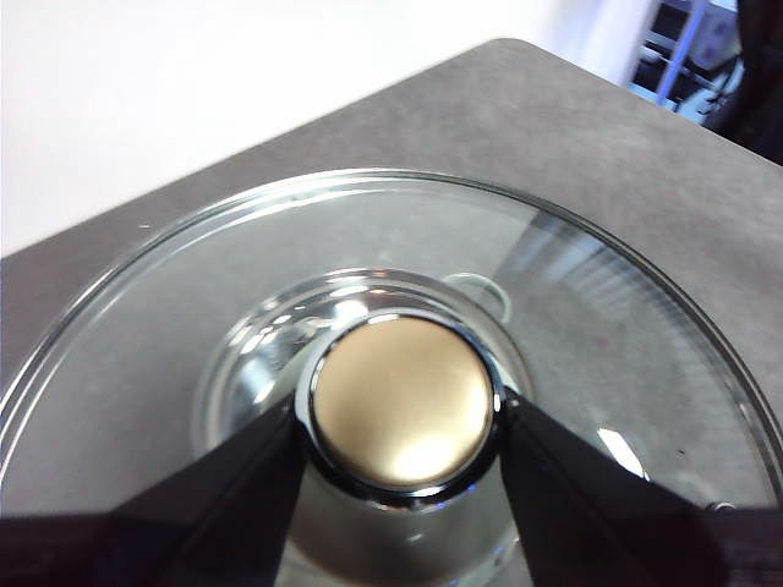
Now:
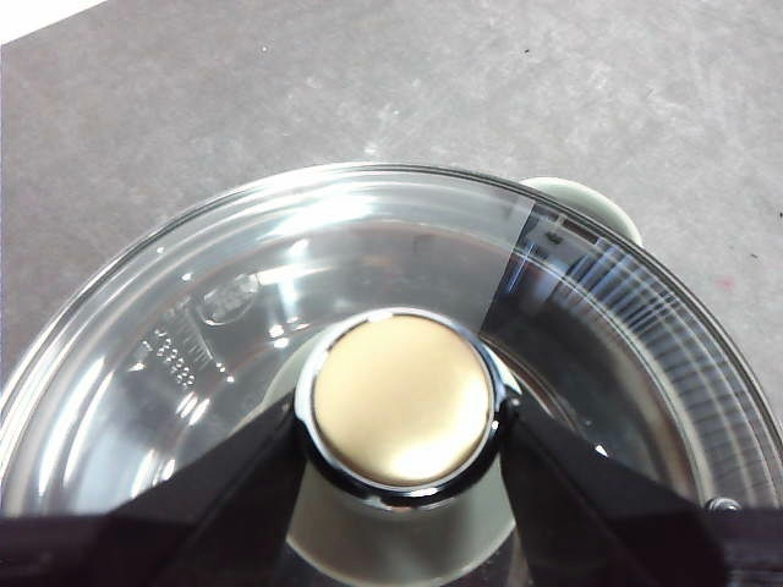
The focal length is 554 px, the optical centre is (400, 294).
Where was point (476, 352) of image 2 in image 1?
moved
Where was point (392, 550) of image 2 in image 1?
moved
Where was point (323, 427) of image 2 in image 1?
moved
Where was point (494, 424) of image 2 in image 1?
moved
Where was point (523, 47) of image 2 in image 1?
hidden
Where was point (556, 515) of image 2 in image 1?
on the gripper
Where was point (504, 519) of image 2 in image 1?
moved
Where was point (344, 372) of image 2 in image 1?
moved
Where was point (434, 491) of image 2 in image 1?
moved
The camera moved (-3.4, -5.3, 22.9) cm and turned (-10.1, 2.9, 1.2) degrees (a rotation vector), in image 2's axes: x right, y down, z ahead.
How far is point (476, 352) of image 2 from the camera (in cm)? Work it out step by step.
Match in image 1: it moved, so can't triangulate
Depth ≈ 11.7 cm
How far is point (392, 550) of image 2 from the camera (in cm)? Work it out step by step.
Match in image 1: it moved, so can't triangulate
Depth ≈ 12.0 cm
